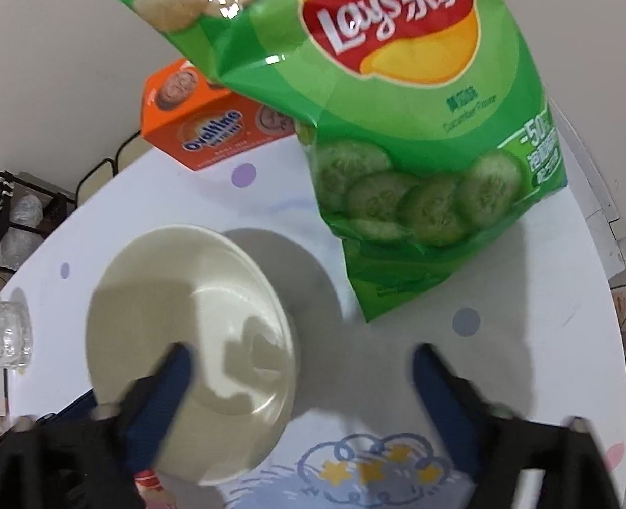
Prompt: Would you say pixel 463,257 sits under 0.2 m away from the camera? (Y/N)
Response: Y.

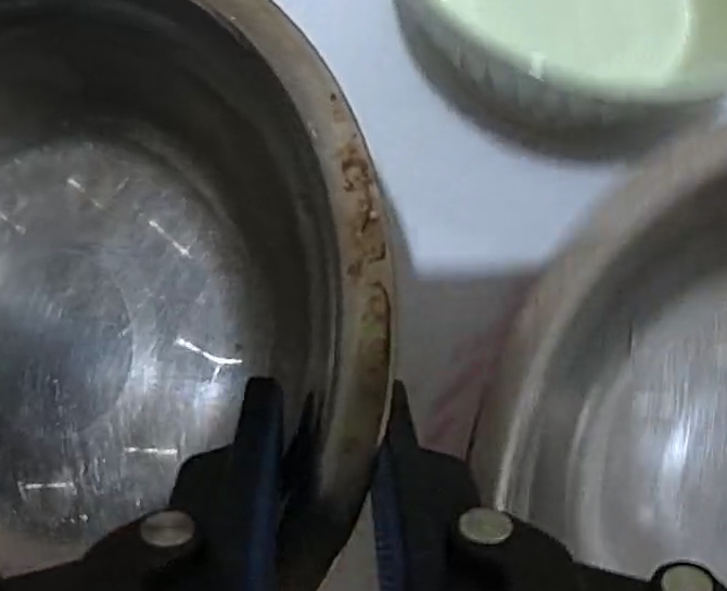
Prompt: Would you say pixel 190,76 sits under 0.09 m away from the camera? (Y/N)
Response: N.

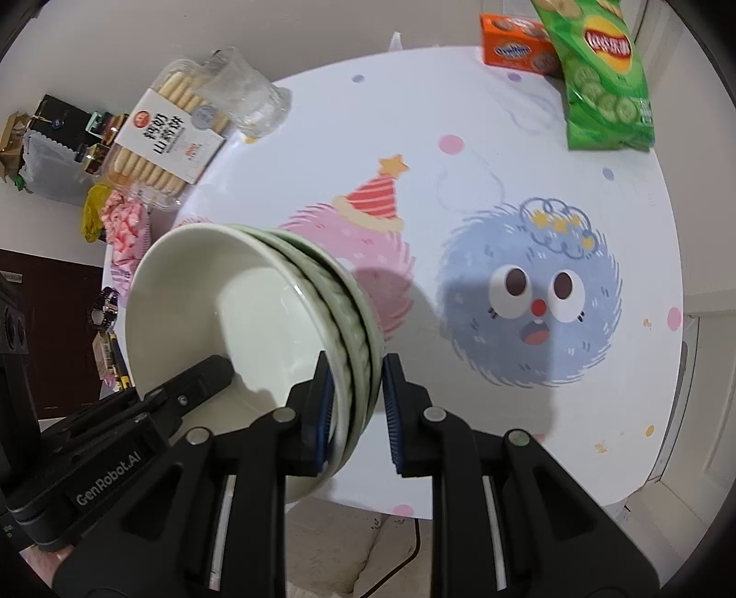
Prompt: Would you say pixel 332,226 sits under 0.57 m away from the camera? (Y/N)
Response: Y.

